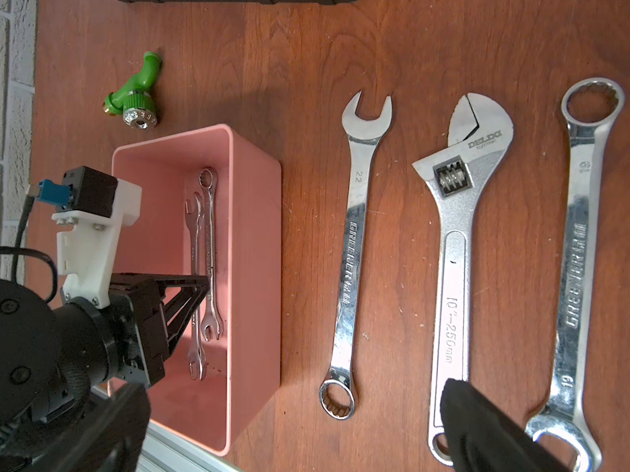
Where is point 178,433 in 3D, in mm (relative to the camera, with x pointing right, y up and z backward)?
(-110, -147, -245)

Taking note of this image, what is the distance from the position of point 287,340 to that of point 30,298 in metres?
0.20

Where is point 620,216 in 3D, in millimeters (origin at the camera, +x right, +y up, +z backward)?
(180, 11, -191)

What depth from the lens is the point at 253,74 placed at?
0.32 meters

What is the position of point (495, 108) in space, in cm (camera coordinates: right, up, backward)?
(11.9, 7.9, -20.8)

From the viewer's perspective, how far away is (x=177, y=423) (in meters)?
0.26

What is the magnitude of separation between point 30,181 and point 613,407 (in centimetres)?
81.7

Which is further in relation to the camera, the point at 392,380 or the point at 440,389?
the point at 392,380

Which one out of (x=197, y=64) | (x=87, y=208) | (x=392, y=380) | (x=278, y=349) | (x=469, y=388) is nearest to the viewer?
(x=469, y=388)

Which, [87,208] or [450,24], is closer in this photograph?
[87,208]

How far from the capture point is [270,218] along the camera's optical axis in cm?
27.6

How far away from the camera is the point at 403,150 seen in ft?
0.81

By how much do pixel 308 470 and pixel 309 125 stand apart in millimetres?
298

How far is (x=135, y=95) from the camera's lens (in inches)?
14.13

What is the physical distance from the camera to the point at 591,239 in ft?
0.63

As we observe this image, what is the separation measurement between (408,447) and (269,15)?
387mm

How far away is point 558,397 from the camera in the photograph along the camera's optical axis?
201mm

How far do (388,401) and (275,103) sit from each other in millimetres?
271

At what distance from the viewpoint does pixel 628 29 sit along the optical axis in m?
0.19

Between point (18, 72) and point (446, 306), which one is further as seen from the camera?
point (18, 72)

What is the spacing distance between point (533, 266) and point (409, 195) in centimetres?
9.1

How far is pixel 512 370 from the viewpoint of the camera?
0.22 metres

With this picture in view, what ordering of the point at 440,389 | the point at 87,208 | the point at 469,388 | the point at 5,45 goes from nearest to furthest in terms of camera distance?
the point at 469,388 < the point at 87,208 < the point at 440,389 < the point at 5,45
